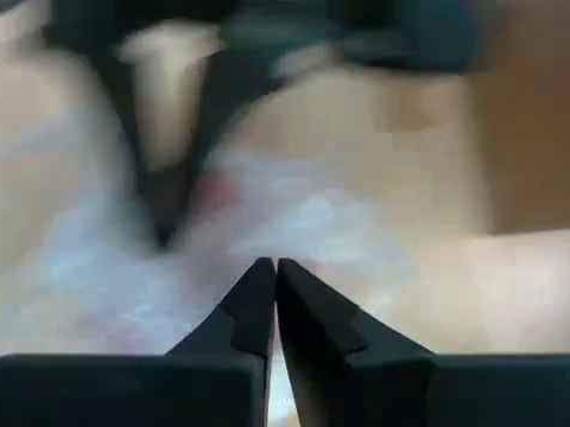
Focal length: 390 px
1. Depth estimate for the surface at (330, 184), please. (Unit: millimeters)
Estimated at 285 millimetres.
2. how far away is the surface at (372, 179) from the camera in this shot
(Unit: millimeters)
It's 297 millimetres away.
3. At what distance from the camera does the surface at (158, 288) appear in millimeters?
I'd say 234 millimetres.
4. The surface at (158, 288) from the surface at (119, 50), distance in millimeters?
Estimated: 160 millimetres.
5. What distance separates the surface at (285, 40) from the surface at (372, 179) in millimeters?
Estimated: 198 millimetres.
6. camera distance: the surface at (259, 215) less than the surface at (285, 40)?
no
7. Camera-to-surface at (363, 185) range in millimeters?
About 294 millimetres from the camera.
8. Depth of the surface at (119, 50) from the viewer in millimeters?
Roughly 108 millimetres.
